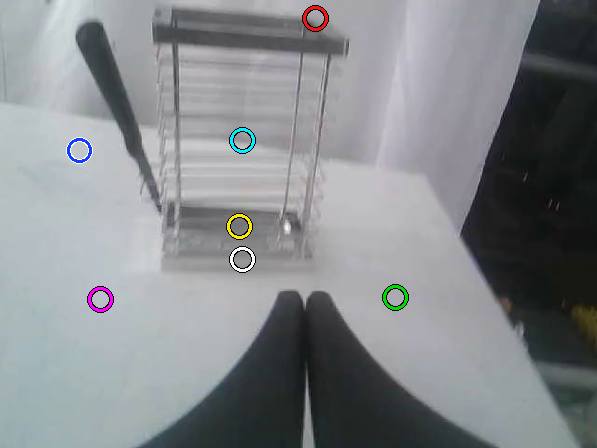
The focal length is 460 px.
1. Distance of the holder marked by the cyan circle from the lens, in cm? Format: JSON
{"answer_cm": 79.3}
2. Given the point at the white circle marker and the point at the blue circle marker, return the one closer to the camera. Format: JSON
{"answer": "point at the white circle marker"}
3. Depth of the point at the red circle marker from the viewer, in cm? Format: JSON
{"answer_cm": 68.8}
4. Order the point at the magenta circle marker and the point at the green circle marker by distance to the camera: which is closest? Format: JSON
{"answer": "point at the magenta circle marker"}
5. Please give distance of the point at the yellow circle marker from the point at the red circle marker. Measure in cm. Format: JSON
{"answer_cm": 35.7}
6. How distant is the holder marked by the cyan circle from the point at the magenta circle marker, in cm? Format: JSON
{"answer_cm": 45.8}
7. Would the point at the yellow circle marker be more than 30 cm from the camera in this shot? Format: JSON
{"answer": true}
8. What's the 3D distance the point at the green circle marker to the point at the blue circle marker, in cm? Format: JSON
{"answer_cm": 44.1}
